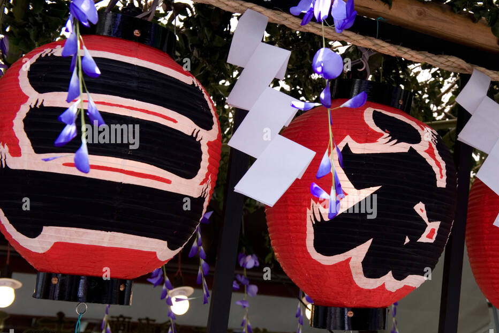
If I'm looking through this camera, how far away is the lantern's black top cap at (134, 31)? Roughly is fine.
1.7 metres

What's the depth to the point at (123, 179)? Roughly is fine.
1.6 metres

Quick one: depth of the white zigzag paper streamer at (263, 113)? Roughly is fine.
1.8 metres

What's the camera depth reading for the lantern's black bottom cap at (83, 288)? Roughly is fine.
1.7 metres

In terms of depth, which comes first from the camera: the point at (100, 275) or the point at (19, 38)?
the point at (100, 275)

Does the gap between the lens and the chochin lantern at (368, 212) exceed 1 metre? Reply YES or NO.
YES

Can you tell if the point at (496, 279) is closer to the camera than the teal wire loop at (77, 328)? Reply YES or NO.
NO

